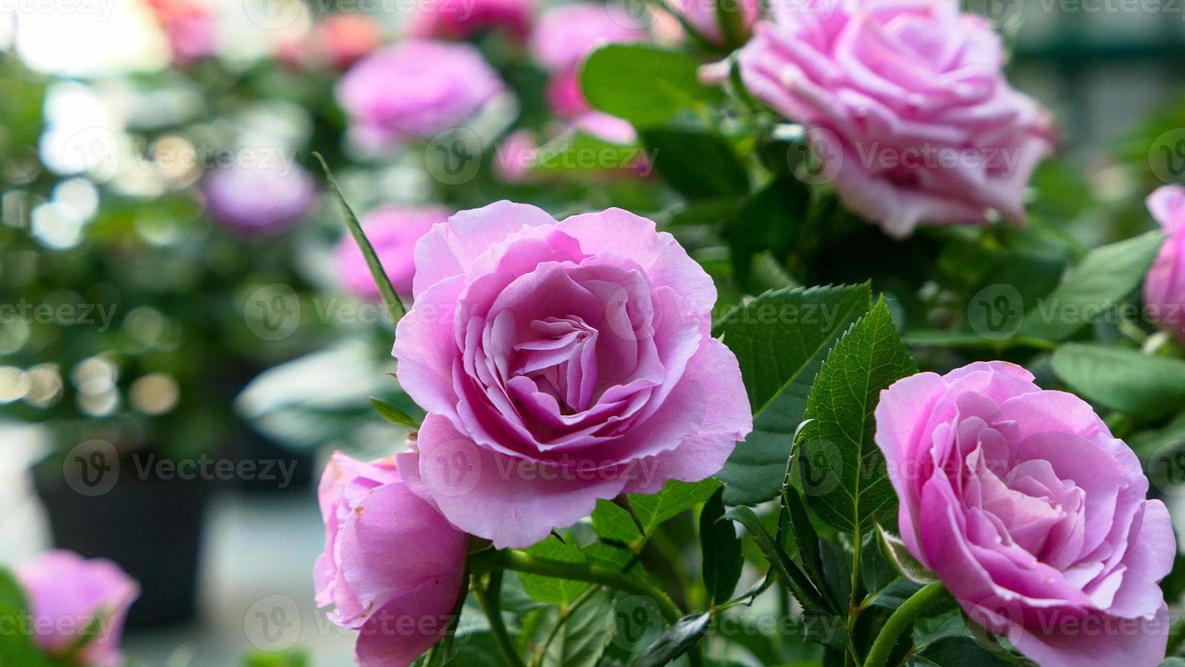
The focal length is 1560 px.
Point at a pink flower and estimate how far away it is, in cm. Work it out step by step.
Position in the image: (562, 369)
Endpoints: (402, 383), (729, 351)
Size in the image = √((729 - 402)² + (383 - 351)²) = 329 px
True size ≈ 5.6 cm
Distance from the camera = focal length · true size / size in the image = 1560 · 5.6 / 329 = 26.6 cm
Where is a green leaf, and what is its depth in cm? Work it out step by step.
Position in the image: (852, 425)
Endpoints: (835, 529), (881, 301)
Size in the image = √((881 - 835)² + (529 - 301)²) = 233 px
True size ≈ 4.2 cm
Distance from the camera = focal length · true size / size in the image = 1560 · 4.2 / 233 = 28.1 cm
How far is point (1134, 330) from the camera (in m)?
0.403
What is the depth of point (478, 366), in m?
0.263
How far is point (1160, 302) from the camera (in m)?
0.371
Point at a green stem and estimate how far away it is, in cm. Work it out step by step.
Position in the image: (573, 574)
Endpoints: (472, 555), (678, 607)
Size in the image = √((678 - 472)² + (607 - 555)²) = 212 px
True size ≈ 3.9 cm
Distance from the camera = focal length · true size / size in the image = 1560 · 3.9 / 212 = 28.7 cm
